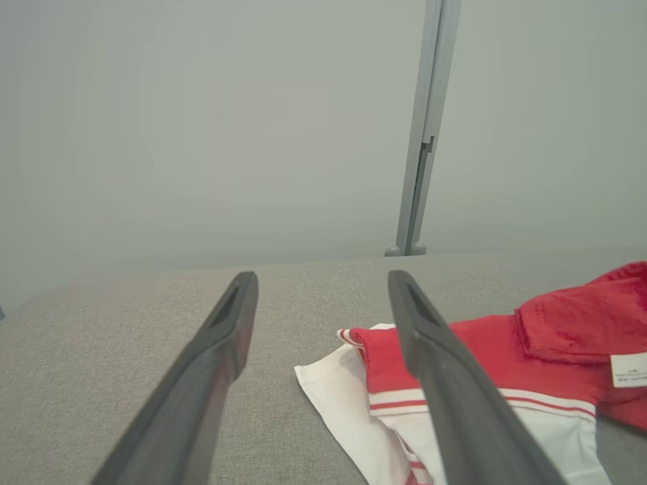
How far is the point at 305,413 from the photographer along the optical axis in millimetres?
256

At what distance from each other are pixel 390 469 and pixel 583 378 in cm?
16.9

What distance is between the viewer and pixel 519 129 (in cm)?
76.1

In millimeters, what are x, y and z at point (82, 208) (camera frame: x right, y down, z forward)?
(-501, -71, 688)

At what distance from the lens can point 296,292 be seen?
0.416 m

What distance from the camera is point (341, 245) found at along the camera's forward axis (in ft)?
2.687

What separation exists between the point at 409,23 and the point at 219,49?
1.176ft

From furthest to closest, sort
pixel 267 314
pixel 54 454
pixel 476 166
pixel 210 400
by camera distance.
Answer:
1. pixel 476 166
2. pixel 267 314
3. pixel 54 454
4. pixel 210 400

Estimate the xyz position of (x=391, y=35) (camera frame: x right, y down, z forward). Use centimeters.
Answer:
(12.9, -39.5, 63.8)

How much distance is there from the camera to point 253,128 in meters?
0.674

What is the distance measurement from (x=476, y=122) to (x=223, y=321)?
810 mm

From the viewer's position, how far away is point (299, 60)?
2.079 feet

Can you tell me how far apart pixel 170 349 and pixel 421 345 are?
12.23 inches

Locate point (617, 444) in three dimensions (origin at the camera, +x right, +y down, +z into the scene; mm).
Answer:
(223, 154, 229)

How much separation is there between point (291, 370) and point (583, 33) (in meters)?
0.894

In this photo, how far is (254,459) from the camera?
0.225m

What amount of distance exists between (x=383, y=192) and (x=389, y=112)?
0.172 meters

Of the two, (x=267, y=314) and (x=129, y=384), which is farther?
(x=267, y=314)

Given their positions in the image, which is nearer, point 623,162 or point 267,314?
point 267,314

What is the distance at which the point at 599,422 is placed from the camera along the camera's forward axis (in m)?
0.245

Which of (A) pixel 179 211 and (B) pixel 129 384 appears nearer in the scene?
(B) pixel 129 384

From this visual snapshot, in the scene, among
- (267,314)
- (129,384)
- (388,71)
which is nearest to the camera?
(129,384)

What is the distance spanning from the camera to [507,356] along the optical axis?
0.262 m
